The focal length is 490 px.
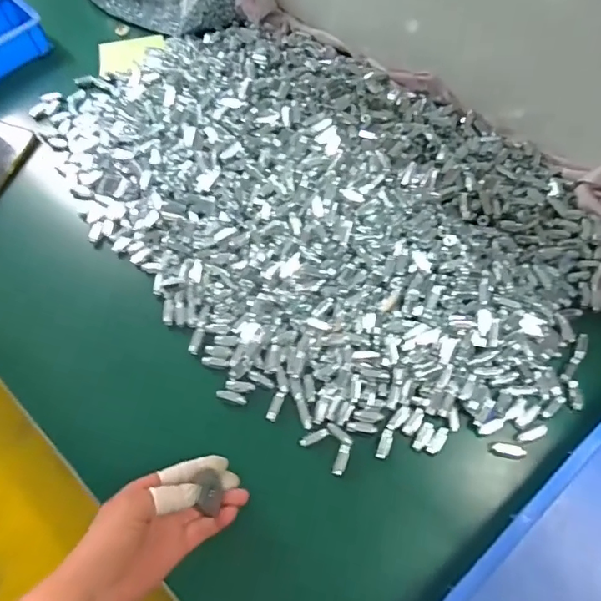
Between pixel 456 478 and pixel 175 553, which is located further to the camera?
pixel 456 478

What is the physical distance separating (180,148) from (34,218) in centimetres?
20.9

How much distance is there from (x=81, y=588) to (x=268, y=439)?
0.203 metres

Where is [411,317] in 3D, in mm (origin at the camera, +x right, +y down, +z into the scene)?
(114, 15, 509)

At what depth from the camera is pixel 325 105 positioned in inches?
21.93

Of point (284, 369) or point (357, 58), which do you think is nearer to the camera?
point (284, 369)

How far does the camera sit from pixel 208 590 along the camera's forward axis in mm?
462

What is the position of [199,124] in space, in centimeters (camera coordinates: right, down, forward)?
(-12.2, -21.3, 57.7)

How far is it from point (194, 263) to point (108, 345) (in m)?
0.186

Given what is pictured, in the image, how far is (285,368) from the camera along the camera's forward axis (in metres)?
0.514

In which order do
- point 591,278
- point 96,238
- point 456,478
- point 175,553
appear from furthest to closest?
1. point 96,238
2. point 591,278
3. point 456,478
4. point 175,553

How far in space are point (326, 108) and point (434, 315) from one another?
26.5 cm

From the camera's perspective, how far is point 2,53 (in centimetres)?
68.6

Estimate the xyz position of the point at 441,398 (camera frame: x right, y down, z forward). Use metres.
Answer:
(0.136, 0.093, 0.488)

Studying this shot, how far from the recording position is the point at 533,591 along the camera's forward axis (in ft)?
1.391

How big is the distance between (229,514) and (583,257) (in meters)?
0.449

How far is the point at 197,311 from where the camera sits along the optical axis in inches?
21.45

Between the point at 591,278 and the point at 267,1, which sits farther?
the point at 267,1

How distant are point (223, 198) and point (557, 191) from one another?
38.2cm

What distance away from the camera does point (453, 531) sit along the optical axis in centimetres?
47.0

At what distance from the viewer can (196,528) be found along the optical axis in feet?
1.387

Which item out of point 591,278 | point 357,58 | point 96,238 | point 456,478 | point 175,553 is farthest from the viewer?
point 357,58

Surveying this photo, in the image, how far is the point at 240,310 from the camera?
54.2 cm
